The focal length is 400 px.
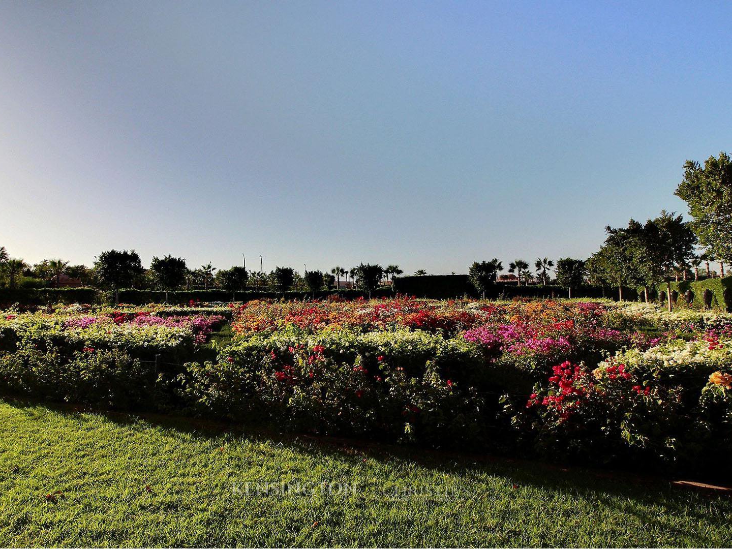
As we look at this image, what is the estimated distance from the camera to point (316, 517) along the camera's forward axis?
106 inches

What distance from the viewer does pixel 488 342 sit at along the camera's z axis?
20.6 feet

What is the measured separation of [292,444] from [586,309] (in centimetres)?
1117

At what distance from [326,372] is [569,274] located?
41.9m

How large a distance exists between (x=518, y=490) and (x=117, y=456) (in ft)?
11.4

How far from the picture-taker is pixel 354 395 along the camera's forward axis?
13.7 feet

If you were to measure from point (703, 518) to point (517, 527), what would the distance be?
1.27 metres

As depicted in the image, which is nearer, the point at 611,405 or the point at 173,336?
the point at 611,405

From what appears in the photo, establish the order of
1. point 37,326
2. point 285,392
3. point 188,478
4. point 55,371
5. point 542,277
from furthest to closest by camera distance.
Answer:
point 542,277 → point 37,326 → point 55,371 → point 285,392 → point 188,478

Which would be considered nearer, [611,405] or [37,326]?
[611,405]

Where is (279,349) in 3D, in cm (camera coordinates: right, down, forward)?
(-115, 100, 518)

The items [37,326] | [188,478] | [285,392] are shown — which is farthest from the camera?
[37,326]

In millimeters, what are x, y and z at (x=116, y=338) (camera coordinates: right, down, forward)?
(-3825, 983, 5935)

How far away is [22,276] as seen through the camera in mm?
37473

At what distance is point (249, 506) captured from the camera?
110 inches

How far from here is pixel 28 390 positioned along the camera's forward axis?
5496 millimetres

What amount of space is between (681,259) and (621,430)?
19.9 meters

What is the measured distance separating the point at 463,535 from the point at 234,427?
2.80 meters

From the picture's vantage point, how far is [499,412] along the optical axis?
4208 mm

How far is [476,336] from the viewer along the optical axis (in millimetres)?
6702

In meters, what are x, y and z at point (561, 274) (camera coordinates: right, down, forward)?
(19.97, 0.07, 41.28)

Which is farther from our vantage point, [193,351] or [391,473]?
[193,351]

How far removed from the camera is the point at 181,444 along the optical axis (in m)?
3.88
